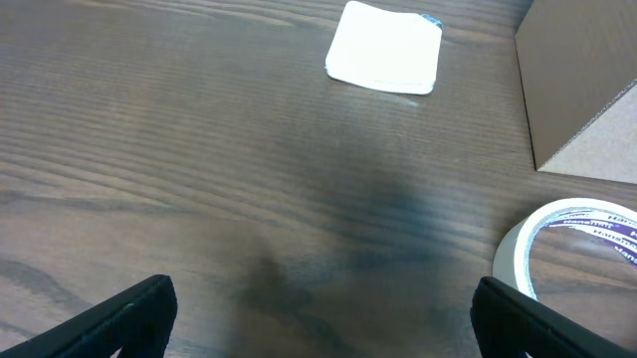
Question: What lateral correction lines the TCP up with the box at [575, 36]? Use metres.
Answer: My estimate is 0.14 metres right.

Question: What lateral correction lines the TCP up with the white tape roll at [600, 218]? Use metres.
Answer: My estimate is 0.15 metres right.

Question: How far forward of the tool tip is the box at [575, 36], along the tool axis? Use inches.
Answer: 5 inches along the approach axis.

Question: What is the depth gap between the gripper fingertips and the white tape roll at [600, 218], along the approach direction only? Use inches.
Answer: I'd say 3 inches.

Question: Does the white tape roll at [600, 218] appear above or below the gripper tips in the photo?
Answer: The white tape roll at [600, 218] appears above the gripper tips in the photo.

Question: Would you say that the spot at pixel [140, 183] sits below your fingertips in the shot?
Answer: No.

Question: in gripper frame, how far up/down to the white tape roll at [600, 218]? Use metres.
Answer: Move the gripper 0.02 metres down.

